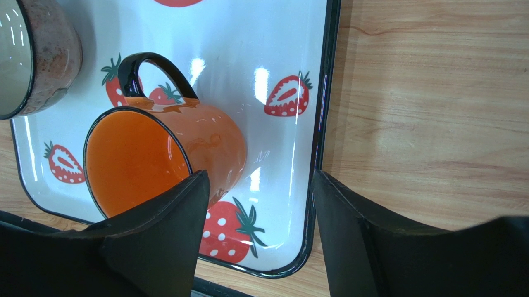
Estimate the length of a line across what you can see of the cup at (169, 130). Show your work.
True size ≈ 10.3 cm
Edge pixels: (86, 139), (235, 123)
Size in the image = √((235 − 86)² + (139 − 123)²) = 150 px
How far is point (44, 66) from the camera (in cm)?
20.8
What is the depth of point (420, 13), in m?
0.171
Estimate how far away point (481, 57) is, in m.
0.166
